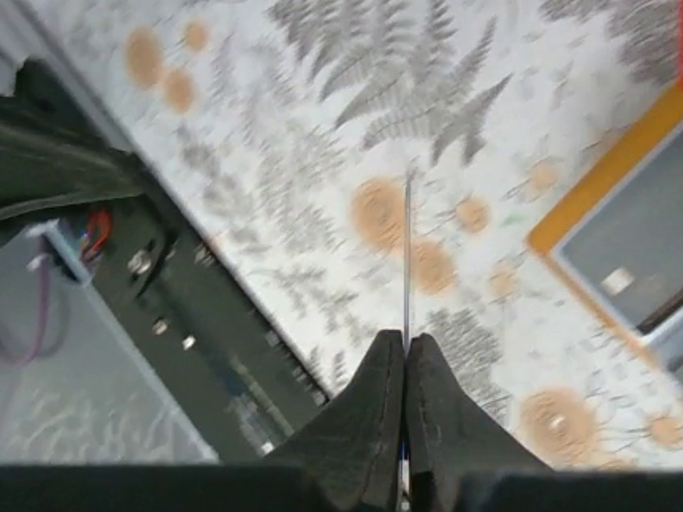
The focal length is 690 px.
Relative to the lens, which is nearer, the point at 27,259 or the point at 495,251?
the point at 495,251

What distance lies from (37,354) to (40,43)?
27.5cm

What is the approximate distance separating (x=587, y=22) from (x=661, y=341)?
144 millimetres

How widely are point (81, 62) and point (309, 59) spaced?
0.718 ft

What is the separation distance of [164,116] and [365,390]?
0.409m

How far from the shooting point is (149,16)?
466mm

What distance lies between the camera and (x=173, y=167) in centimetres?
48.0

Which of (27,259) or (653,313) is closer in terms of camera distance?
(653,313)

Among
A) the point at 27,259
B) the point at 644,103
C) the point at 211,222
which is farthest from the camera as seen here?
the point at 27,259

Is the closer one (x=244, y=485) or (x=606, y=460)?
(x=244, y=485)

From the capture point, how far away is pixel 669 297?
28.0 centimetres

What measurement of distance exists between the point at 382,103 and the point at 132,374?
0.320 meters

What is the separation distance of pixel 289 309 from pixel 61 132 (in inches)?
11.72

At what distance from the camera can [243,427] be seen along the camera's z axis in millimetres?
483

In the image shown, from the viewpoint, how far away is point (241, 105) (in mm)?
430

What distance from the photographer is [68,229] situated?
56.3cm

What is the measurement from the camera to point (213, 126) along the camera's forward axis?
0.449m

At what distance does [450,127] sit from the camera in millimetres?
344

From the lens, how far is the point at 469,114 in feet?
1.101

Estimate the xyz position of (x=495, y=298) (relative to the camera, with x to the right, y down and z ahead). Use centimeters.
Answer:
(8.0, 2.2, 34.7)

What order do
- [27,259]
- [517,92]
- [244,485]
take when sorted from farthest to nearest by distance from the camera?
[27,259] > [517,92] > [244,485]

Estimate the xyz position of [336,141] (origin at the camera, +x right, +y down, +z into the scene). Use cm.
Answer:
(-0.2, -6.4, 39.0)

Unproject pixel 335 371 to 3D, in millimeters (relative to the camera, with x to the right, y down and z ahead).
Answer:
(-3, 71, 424)
